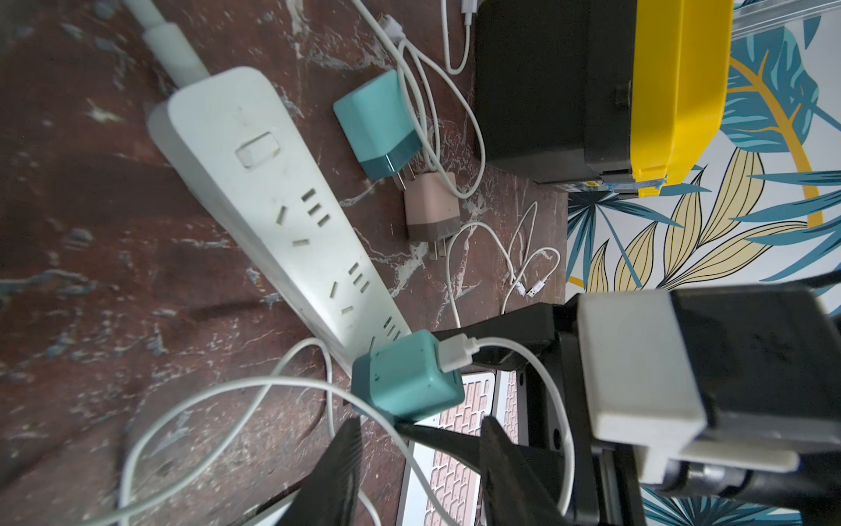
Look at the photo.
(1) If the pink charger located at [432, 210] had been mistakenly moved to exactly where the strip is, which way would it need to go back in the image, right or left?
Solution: Right.
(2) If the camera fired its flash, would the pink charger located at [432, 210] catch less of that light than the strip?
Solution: Yes.
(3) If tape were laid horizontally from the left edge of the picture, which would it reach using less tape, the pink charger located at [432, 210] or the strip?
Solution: The strip.
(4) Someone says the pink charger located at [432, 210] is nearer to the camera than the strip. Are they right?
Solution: No.
